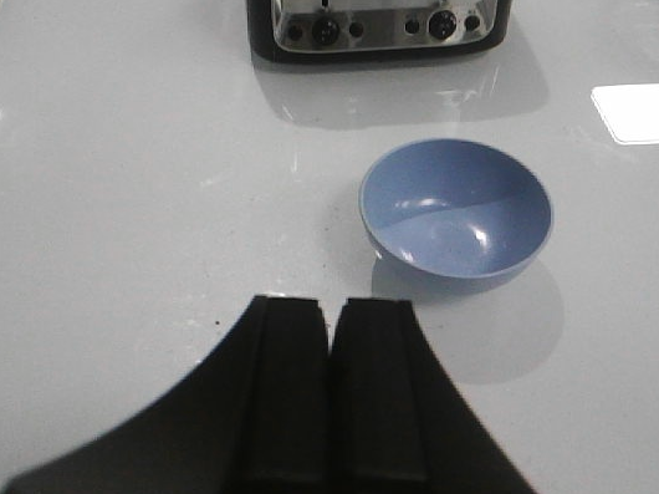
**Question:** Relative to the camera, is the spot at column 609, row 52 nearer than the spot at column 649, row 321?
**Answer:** No

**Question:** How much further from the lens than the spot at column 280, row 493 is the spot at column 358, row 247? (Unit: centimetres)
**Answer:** 40.0cm

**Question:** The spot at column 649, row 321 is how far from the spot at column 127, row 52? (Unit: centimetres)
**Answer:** 55.2cm

